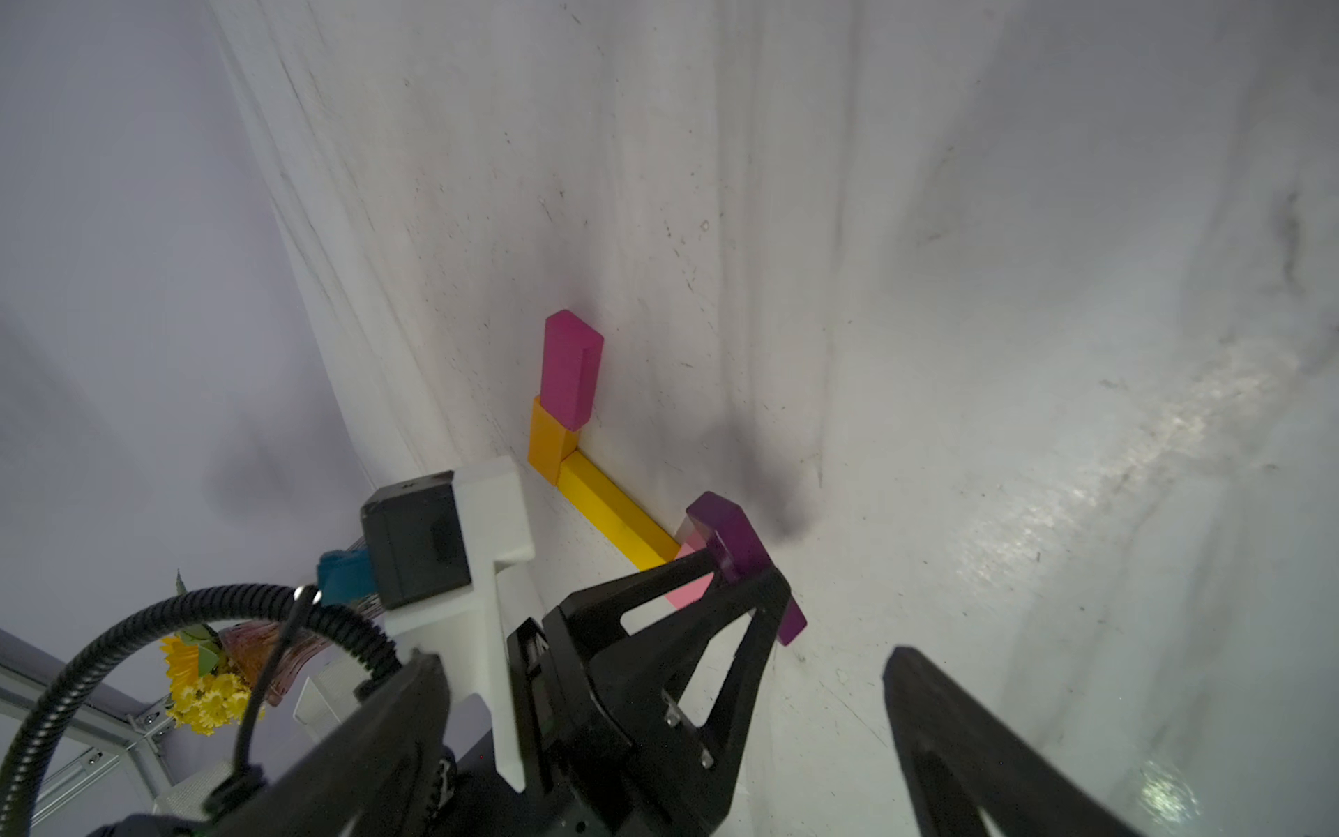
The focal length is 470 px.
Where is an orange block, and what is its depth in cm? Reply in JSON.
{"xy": [551, 441], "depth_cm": 29.3}
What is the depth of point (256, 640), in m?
0.488
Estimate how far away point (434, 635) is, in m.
0.141
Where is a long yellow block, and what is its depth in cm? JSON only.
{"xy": [616, 517], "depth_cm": 28.8}
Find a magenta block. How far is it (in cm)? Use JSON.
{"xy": [572, 369], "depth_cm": 24.6}
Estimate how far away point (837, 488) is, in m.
0.196
